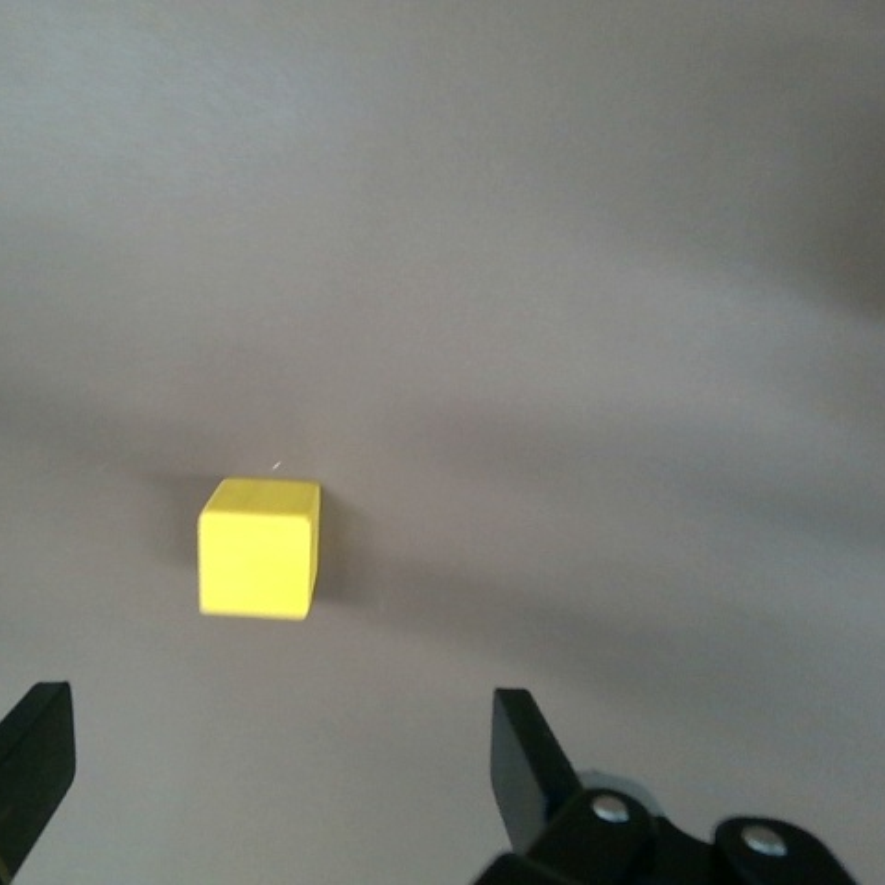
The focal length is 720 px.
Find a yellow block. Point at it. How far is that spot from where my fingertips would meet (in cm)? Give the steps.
Where the fingertips would meet: pixel (289, 705), depth: about 16.4 cm
Yellow block: pixel (260, 524), depth: about 31.0 cm
Ahead = object depth - fingertip depth = 31.0 - 16.4 = 14.6 cm
Right of the fingertips: about -2.2 cm
Down from the fingertips: about -2.5 cm
Total distance = sqrt(ahead^2 + right^2 + down^2) = sqrt(14.6^2 + (-2.2)^2 + (-2.5)^2) = 15.0 cm
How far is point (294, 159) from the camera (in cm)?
31.5
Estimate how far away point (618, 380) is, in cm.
32.7
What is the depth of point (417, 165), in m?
0.311
